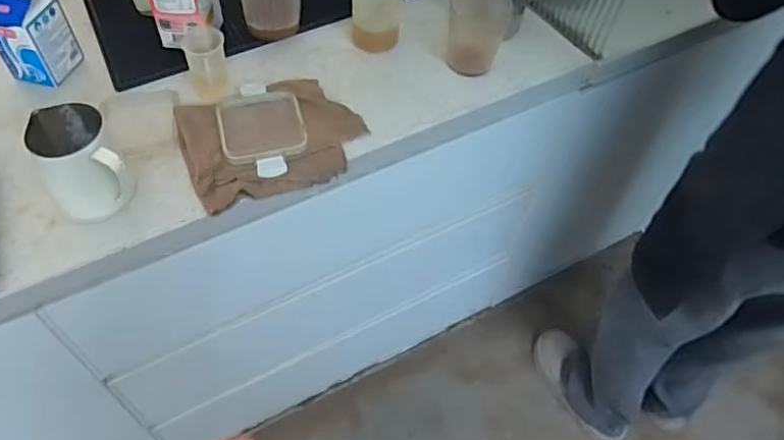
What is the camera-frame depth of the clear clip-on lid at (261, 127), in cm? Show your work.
Opposite edges: (264, 87), (264, 179)
Real size across the view ~ 11.5 cm
Apparent size = 179 - 87 = 92 px
Focal length ~ 580 px
Distance = focal length * real size / apparent size = 580 * 11.5 / 92 = 72.5 cm
